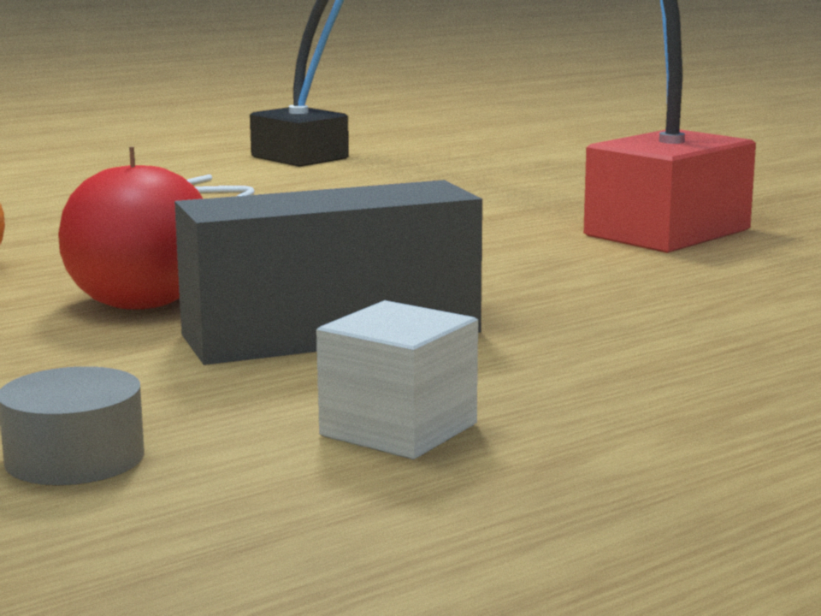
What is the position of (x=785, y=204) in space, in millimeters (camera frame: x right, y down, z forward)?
(252, -69, 951)

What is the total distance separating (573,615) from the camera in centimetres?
41.6

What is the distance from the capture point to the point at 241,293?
24.93 inches

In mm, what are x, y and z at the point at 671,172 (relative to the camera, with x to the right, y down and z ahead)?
(149, -78, 810)

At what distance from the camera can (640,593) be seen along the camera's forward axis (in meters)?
0.429

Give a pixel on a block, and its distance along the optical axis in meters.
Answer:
(321,263), 0.643 meters

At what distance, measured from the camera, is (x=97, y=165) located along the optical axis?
109.7 cm

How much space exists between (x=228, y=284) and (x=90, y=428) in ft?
0.458

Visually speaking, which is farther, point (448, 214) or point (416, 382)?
point (448, 214)

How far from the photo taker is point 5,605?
1.390ft

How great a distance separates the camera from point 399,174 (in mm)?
1056

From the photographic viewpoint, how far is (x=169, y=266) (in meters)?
0.691

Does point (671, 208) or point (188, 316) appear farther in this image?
point (671, 208)

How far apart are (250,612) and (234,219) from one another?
24.3 centimetres

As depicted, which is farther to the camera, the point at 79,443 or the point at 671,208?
the point at 671,208

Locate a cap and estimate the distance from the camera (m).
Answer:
(71, 425), 0.502 m

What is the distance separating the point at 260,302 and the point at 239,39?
1.428 m

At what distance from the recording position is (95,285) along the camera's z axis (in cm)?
69.4

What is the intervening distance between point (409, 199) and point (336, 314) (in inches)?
2.51
